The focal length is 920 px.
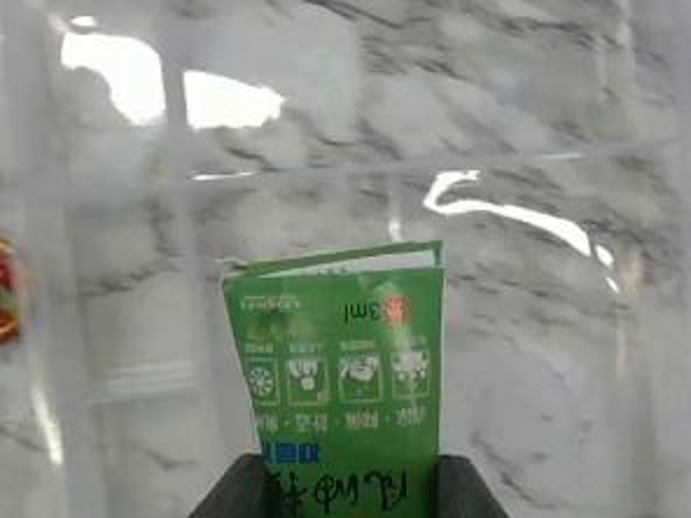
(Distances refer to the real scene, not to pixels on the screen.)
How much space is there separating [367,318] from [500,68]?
12.0cm

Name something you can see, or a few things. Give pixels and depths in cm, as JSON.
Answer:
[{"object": "flat glossy green carton", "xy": [337, 353], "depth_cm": 13.3}]

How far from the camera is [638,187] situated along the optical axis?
0.23 meters

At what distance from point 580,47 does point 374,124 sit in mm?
55

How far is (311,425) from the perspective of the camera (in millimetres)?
134

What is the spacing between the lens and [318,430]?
0.13 meters

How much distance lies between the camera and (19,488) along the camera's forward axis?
0.23m

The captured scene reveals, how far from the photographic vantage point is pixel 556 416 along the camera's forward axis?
9.26 inches

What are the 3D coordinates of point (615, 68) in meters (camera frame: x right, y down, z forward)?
(0.068, -0.048, 0.234)

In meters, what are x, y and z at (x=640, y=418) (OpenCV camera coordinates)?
(0.078, 0.042, 0.236)

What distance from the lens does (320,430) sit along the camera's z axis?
0.439 feet

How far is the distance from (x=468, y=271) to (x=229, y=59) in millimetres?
78

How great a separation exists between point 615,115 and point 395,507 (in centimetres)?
13.8

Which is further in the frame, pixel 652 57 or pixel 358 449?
pixel 652 57

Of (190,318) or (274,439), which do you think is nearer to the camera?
(274,439)

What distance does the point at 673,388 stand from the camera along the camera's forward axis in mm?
237

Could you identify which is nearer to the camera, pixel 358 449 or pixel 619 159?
pixel 358 449

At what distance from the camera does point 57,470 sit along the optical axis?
0.23m
